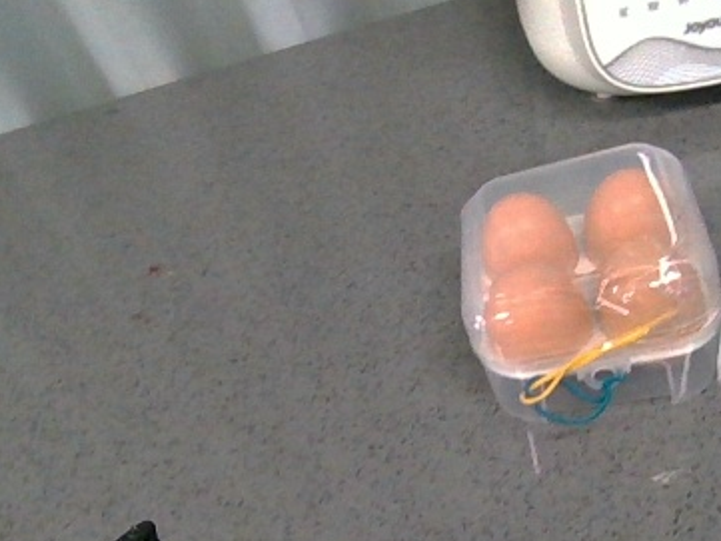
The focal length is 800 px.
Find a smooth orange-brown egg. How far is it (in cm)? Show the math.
Pixel: (526, 228)
Endpoints: (484, 237), (569, 230)
Span in pixels = sqrt((569 - 484)^2 + (237 - 230)^2) = 85 px
Real span ≈ 3.6 cm
Depth = focal length * real span / span in pixels = 800 * 3.6 / 85 = 33.9 cm
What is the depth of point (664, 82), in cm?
44.6
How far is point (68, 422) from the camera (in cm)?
42.5
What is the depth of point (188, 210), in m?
0.546
